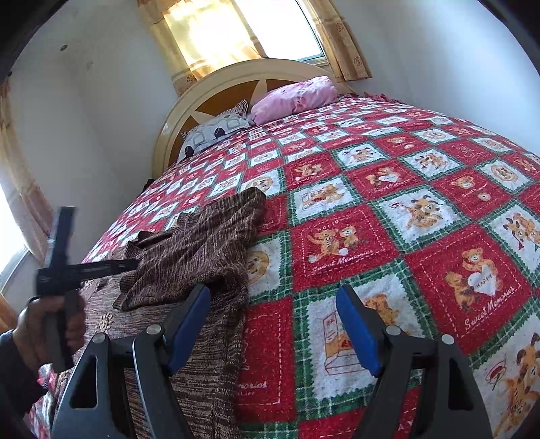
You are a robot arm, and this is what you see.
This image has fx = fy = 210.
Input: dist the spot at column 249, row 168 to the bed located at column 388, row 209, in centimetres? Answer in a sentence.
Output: The Euclidean distance from the spot at column 249, row 168 to the bed located at column 388, row 209 measures 37.2 centimeters.
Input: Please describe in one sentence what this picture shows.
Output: A brown garment lies on a bed covered with a red and white patchwork quilt decorated with teddy bears, with black gripper fingers in the foreground and a hand holding another black gripper at the left.
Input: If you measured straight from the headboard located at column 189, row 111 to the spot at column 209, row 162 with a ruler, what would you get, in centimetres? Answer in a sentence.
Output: The actual distance between the headboard located at column 189, row 111 and the spot at column 209, row 162 is close to 104.0 centimeters.
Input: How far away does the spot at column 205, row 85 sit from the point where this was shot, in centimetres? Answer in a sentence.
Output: The distance from the camera to the spot at column 205, row 85 is 127.8 centimeters.
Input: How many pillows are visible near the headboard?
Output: Two pillows
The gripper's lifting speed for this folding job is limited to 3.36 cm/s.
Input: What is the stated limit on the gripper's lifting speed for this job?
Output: 3.36 cm/s
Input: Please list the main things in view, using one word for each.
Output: Bed, quilt, garment, headboard, pillows, curtains, window, hand, grippers
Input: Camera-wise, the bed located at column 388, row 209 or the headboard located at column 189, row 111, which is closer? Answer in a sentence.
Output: Out of the bed located at column 388, row 209 and the headboard located at column 189, row 111, closest to the camera is the bed.
